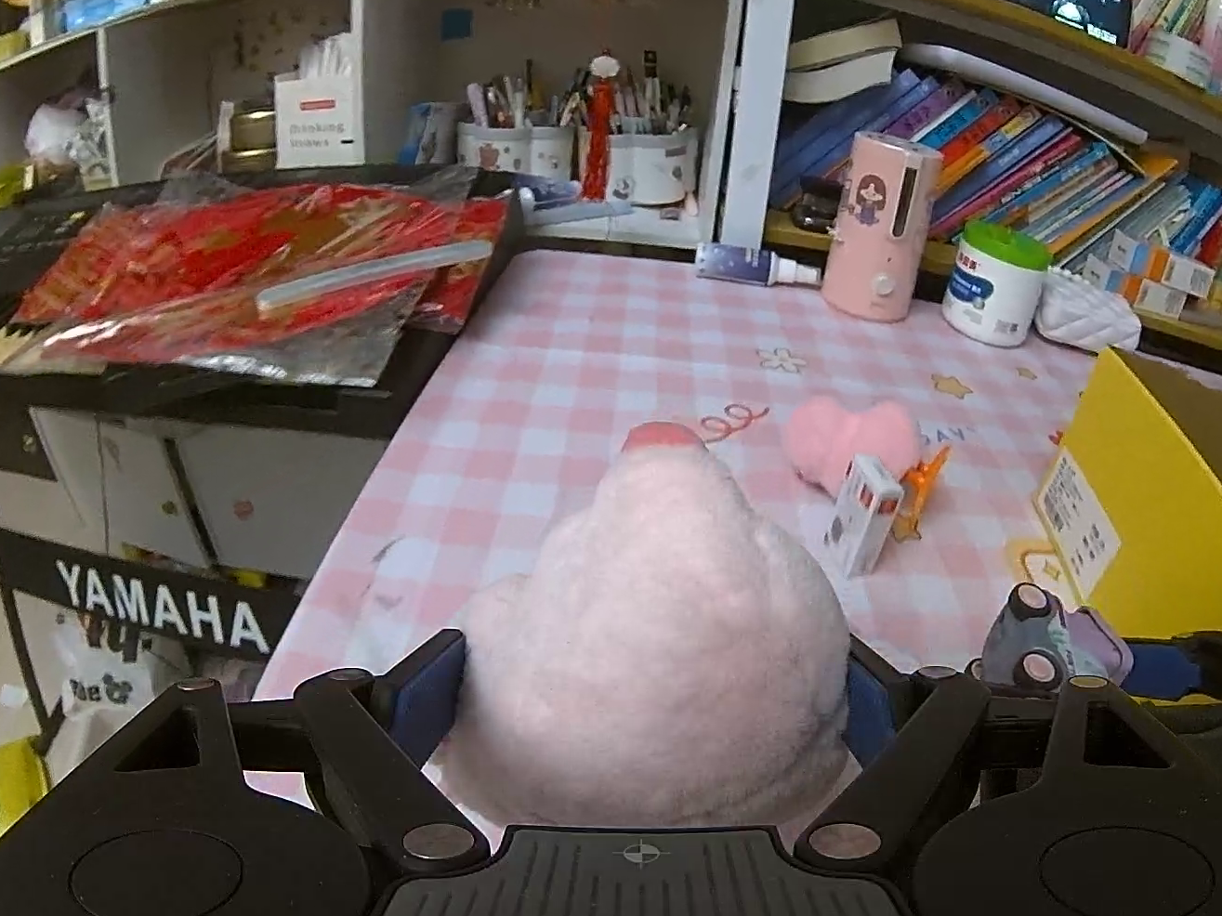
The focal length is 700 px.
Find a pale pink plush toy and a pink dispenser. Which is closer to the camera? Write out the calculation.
Pale pink plush toy: at (660, 679), depth ≈ 10.6 cm
Pink dispenser: at (882, 222), depth ≈ 55.3 cm
Comparison: 10.6 < 55.3
Closer: pale pink plush toy
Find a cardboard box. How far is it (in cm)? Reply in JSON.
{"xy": [1191, 506], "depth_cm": 24.6}
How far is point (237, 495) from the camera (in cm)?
100.7
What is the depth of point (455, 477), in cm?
37.8
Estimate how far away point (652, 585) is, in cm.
11.1
